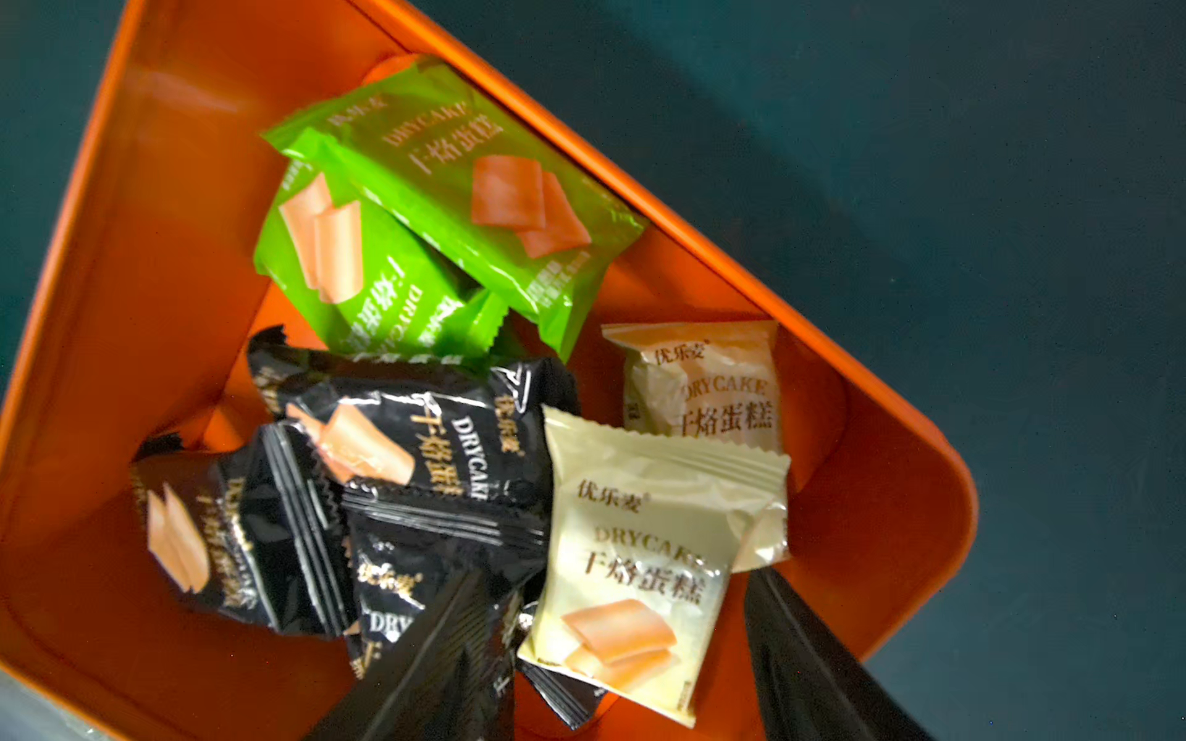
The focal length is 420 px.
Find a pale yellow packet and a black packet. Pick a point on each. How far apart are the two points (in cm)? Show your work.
Pale yellow packet: pixel (661, 502), depth ≈ 10.0 cm
Black packet: pixel (446, 425), depth ≈ 9.9 cm
Gap in the image plane ≈ 5.4 cm
Depth gap = 10.0 - 9.9 = 0.1 cm
Total distance = √(gap in the image plane² + depth gap²) = √(5.4² + 0.1²) = 5.4 cm
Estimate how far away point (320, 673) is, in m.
0.146
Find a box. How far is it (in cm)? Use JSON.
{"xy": [154, 297], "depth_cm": 11.0}
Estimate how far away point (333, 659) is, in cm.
15.0
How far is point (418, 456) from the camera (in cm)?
10.1
